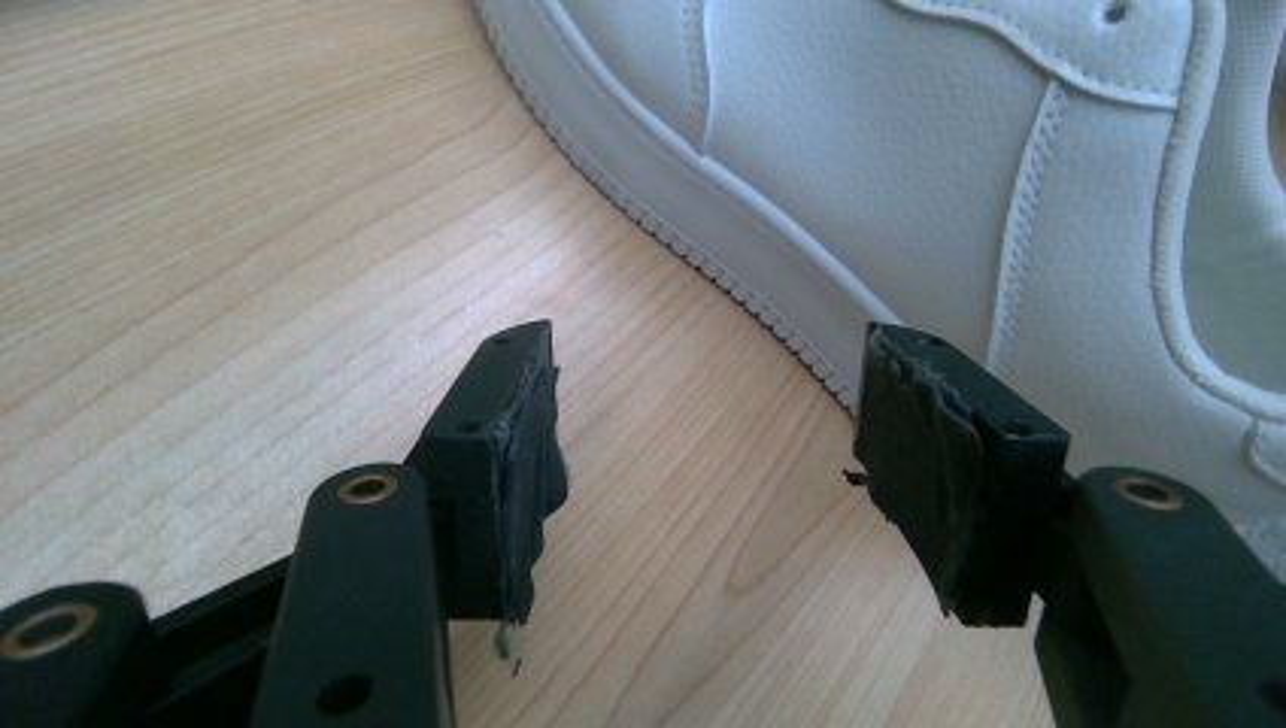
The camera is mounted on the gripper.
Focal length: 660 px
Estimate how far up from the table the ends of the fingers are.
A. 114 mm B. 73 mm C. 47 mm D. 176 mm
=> C. 47 mm
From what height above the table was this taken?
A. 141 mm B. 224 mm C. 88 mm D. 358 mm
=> A. 141 mm
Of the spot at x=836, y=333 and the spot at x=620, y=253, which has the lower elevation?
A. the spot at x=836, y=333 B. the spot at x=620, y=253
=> B. the spot at x=620, y=253
